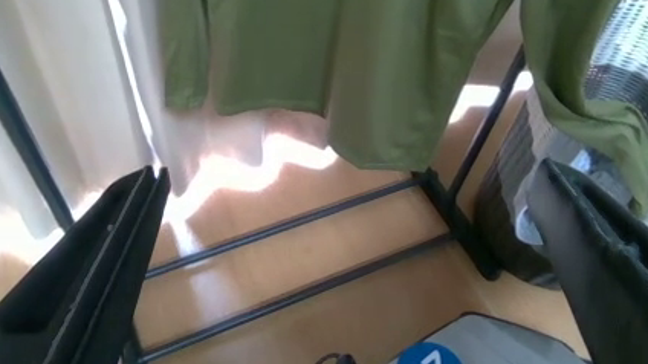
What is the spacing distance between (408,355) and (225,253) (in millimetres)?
512

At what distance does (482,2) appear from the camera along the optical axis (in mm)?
503

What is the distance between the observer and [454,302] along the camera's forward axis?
1.058m

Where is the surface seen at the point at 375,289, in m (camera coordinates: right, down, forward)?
(0.103, 0.229, 1.051)

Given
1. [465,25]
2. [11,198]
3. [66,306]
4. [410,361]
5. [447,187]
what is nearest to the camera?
[66,306]

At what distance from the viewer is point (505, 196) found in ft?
3.386

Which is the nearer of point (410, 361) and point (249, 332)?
point (410, 361)

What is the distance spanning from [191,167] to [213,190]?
0.314ft

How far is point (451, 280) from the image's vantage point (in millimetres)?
1088

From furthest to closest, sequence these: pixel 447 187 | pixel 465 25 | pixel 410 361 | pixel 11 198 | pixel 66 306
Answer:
1. pixel 447 187
2. pixel 11 198
3. pixel 410 361
4. pixel 465 25
5. pixel 66 306

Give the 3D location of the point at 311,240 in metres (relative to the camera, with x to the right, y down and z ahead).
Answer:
(-0.035, 0.132, 1.111)

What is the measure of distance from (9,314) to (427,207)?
1.118m

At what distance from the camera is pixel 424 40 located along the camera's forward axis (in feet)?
1.827

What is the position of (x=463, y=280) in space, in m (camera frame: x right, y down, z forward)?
(0.301, 0.217, 1.092)

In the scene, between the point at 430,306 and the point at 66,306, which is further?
the point at 430,306

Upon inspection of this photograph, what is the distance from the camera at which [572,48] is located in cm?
49.5

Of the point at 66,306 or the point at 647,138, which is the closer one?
the point at 66,306

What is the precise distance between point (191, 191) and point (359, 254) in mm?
397

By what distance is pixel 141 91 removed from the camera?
0.855m

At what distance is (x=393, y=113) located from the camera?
622 millimetres

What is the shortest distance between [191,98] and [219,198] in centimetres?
44.5

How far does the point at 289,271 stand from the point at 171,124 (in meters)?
0.390

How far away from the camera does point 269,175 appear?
1156 millimetres
